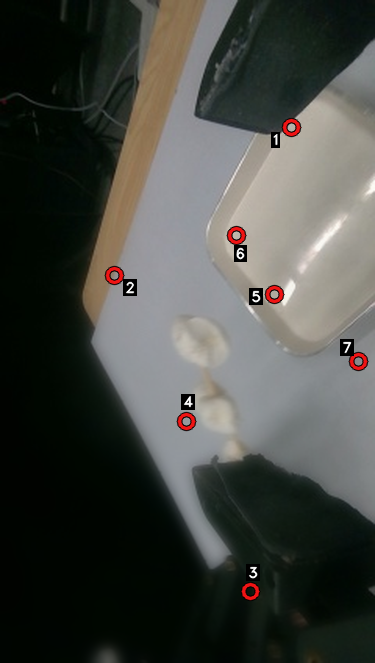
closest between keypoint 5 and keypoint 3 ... Keypoint 3.
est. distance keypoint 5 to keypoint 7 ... 84 millimetres.
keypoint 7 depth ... 244 millimetres.
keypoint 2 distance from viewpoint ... 488 millimetres.
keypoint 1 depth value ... 246 millimetres.
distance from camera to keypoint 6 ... 304 millimetres.
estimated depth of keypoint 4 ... 422 millimetres.
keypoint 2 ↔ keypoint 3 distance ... 400 millimetres.
